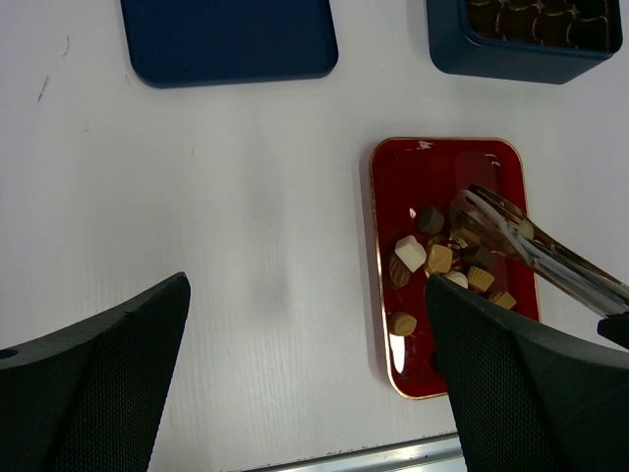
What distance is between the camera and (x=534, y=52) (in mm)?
366

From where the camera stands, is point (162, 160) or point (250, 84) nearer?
point (162, 160)

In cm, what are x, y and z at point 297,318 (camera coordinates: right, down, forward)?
(-1.6, 7.1, 34.2)

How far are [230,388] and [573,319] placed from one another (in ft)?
1.186

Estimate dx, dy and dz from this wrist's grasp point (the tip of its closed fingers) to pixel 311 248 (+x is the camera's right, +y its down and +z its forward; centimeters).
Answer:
(-0.1, -0.9, 20.2)

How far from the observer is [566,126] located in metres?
0.432

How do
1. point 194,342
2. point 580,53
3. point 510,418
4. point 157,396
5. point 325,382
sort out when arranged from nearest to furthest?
point 510,418 < point 157,396 < point 194,342 < point 325,382 < point 580,53

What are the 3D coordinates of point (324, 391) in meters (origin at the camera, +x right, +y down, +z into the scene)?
(0.008, 0.136, 0.342)

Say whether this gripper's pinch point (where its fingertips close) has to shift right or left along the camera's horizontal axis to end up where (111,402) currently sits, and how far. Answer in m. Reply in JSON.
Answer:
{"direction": "left", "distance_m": 0.046}

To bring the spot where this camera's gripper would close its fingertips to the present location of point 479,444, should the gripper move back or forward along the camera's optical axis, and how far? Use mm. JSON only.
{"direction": "back", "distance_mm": 45}

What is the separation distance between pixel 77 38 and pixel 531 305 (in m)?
0.480

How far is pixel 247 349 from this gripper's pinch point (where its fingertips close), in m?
0.204

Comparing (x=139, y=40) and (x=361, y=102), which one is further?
(x=361, y=102)

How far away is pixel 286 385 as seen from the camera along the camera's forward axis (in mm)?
334

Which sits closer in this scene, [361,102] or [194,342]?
[194,342]

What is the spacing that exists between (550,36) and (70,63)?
0.450 m

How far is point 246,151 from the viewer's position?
1.132 ft

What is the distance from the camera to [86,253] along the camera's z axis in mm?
307

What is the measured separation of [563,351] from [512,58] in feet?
1.264

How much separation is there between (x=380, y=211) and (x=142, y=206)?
8.34 inches

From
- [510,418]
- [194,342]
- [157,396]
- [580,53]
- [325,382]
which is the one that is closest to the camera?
[510,418]

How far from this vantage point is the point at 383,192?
0.370 metres

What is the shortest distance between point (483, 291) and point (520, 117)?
19.7 cm

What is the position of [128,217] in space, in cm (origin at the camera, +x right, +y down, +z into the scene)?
(-15.5, -1.7, 31.7)

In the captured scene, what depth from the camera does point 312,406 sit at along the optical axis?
1.109 ft

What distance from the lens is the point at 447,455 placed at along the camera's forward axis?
14.27 inches

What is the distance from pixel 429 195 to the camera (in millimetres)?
382
